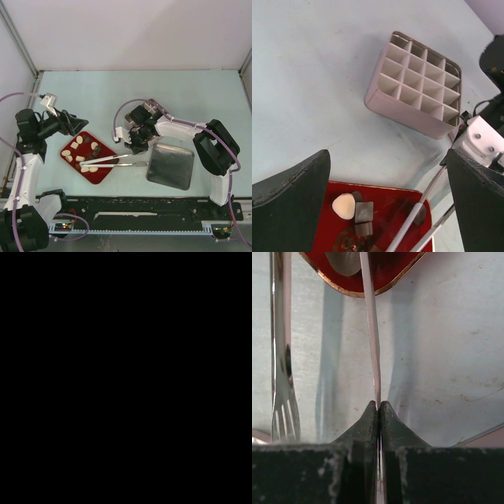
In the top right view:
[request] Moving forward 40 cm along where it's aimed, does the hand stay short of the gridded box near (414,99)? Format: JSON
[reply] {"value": false}
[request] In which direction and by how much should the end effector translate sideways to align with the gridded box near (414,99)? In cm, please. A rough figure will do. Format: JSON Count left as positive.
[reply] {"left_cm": -5}
